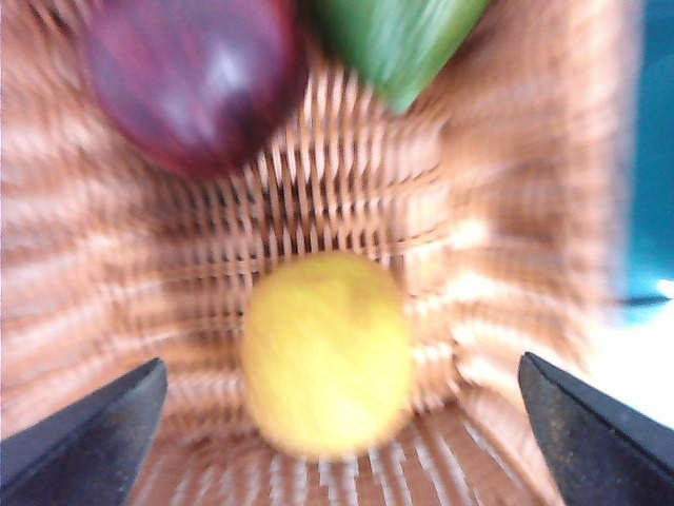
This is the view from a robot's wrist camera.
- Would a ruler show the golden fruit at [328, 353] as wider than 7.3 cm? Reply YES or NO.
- NO
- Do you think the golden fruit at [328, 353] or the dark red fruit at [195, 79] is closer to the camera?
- the dark red fruit
